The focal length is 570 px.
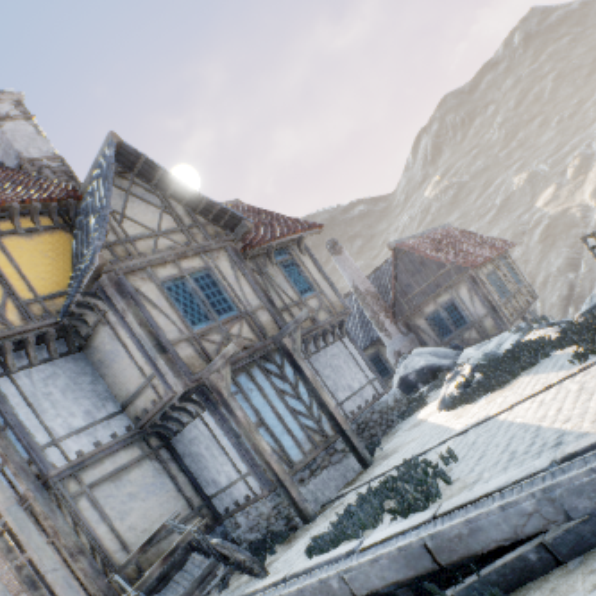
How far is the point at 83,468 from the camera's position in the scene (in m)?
12.3

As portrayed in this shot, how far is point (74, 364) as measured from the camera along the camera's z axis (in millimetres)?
13833

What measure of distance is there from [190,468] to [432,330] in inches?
609

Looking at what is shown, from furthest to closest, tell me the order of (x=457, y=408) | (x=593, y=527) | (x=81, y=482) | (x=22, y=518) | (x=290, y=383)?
(x=290, y=383)
(x=457, y=408)
(x=81, y=482)
(x=22, y=518)
(x=593, y=527)

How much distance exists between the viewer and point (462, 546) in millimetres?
6048

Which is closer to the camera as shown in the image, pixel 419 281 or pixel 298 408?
pixel 298 408

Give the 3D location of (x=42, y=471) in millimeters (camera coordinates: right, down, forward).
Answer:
(-5305, 3662, 11820)

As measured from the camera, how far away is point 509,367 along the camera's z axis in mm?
12687

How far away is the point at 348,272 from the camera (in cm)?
2762

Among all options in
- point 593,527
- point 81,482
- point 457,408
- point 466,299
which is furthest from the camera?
point 466,299

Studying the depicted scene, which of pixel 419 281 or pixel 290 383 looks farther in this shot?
pixel 419 281

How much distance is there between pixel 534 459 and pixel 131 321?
9037mm

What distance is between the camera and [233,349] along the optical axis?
1195cm

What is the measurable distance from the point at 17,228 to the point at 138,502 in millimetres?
7037

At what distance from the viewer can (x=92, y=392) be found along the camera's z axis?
44.8 ft

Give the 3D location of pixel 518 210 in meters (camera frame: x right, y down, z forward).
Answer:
(29.30, -11.10, 77.18)

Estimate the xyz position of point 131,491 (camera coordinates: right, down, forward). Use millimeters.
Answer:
(-3775, 4435, 12719)

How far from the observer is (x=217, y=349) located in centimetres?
1358

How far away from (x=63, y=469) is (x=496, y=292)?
1972 cm

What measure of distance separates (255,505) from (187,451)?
7.65 feet

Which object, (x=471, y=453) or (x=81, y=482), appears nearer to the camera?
(x=471, y=453)

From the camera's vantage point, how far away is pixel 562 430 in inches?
275

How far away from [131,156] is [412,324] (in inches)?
625
